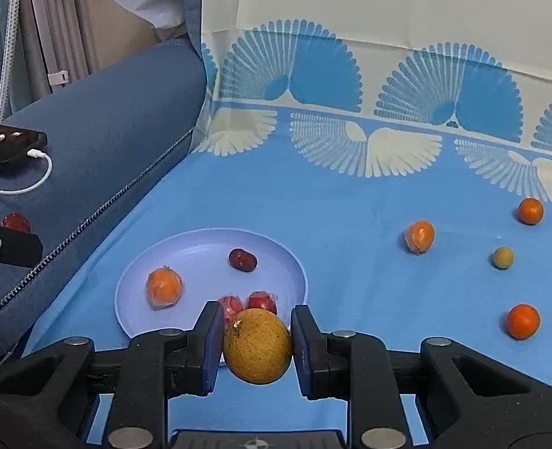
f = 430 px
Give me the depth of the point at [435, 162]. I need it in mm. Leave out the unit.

678

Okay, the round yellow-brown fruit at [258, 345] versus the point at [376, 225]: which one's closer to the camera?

round yellow-brown fruit at [258, 345]

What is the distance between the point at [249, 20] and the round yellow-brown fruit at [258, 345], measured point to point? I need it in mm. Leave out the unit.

748

